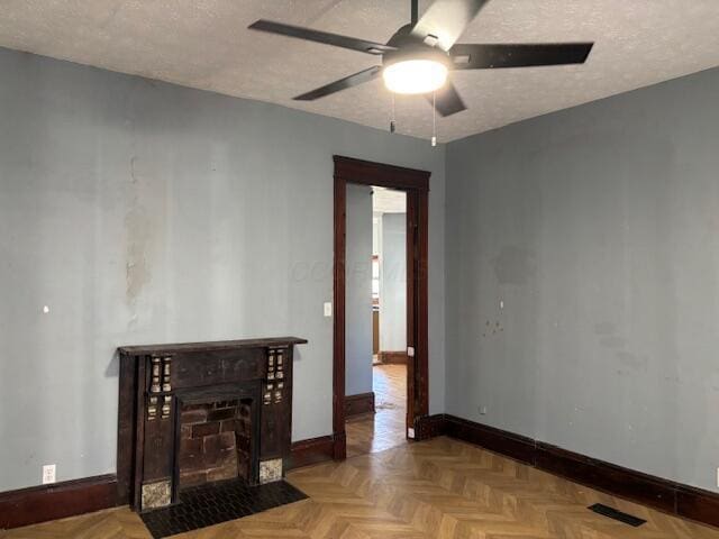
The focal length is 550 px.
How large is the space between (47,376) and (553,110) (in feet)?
12.3

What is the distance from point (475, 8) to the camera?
1.72 meters

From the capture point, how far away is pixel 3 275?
299 cm

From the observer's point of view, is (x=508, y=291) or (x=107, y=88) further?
(x=508, y=291)

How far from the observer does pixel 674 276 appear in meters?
3.38

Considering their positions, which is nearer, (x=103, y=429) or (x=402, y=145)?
(x=103, y=429)

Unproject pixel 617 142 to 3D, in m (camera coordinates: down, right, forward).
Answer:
(-0.86, 1.74, 3.70)

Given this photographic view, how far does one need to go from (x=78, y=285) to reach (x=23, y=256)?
32cm

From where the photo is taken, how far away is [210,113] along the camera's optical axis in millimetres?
3695

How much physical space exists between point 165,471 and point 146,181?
1.79 metres

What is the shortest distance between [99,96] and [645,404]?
3.90 m

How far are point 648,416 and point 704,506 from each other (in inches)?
22.3

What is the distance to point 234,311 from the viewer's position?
376 centimetres

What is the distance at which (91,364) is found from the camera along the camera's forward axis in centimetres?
324

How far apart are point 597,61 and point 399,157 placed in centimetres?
187

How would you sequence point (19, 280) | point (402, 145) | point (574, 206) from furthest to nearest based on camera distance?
point (402, 145)
point (574, 206)
point (19, 280)

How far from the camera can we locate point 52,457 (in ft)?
10.2

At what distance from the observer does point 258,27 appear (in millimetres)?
1909

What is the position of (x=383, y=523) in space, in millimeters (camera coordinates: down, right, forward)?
(1450, 138, 3131)

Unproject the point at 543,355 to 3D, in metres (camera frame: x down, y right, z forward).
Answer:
(0.65, 1.39, 4.14)

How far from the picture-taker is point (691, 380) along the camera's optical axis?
10.8 ft

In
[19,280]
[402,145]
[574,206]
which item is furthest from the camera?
[402,145]

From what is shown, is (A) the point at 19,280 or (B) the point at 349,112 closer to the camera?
(A) the point at 19,280
